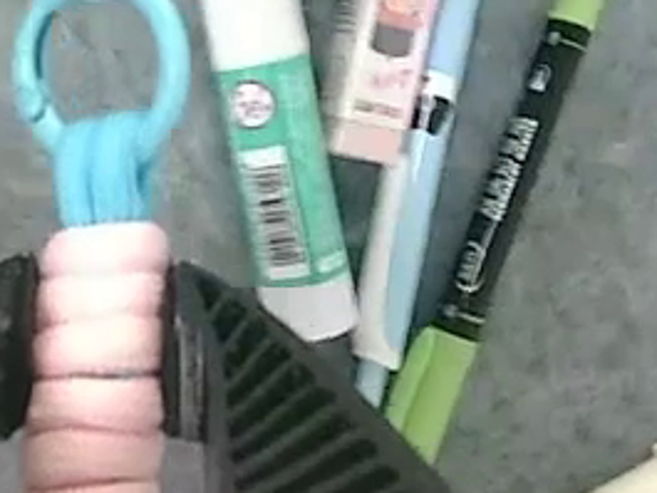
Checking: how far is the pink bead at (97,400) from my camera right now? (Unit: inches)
~4.9 in
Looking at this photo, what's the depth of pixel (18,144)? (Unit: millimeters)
~226 mm
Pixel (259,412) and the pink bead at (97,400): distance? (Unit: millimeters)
~22 mm
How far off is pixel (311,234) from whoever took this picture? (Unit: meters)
~0.238 m
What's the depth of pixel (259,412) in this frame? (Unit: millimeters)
~112 mm
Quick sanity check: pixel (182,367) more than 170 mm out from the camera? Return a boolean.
false
